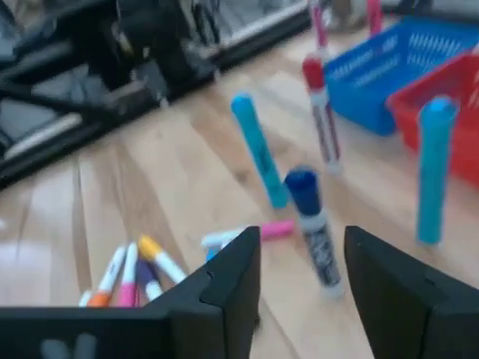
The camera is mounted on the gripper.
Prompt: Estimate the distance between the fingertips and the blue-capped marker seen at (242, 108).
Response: 15.7cm.

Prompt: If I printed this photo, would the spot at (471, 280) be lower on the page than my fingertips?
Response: Yes.

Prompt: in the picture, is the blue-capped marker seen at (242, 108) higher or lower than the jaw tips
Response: Higher.

